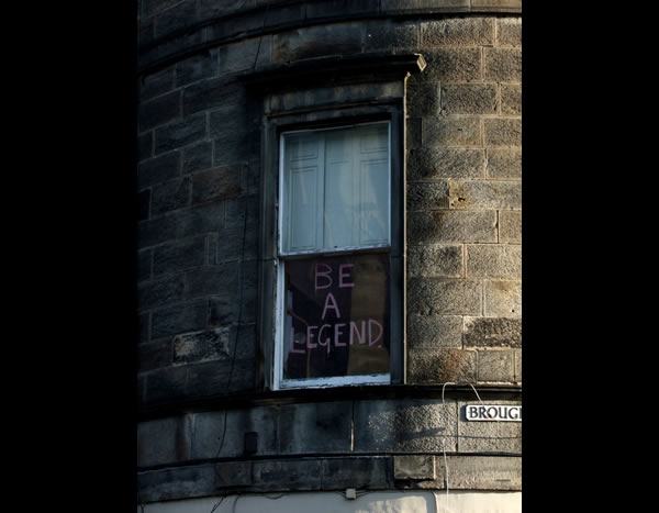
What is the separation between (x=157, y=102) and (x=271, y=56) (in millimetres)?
1187

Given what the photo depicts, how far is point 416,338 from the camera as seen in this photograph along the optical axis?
1191 centimetres

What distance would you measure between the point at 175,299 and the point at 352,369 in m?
1.68

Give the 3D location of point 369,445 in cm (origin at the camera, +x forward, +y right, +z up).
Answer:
(1170, 30, -141)

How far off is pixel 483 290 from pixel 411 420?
1.15 metres

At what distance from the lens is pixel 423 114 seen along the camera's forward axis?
12359mm

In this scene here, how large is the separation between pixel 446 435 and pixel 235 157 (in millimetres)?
2921

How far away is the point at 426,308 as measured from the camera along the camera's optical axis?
11977 millimetres

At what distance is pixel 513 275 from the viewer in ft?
39.4

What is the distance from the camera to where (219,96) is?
13.1 meters

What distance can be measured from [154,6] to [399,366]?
13.5ft

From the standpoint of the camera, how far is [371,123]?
1251 cm

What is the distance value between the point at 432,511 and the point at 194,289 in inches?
108

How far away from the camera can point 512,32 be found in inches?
493

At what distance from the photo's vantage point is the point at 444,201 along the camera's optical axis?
39.9ft

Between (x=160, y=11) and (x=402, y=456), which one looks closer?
(x=402, y=456)

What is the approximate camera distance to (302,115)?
12586 millimetres

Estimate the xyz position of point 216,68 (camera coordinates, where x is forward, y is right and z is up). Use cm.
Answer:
(1313, -94, 157)

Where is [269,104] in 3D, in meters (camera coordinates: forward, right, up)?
(12.72, -0.49, 1.23)
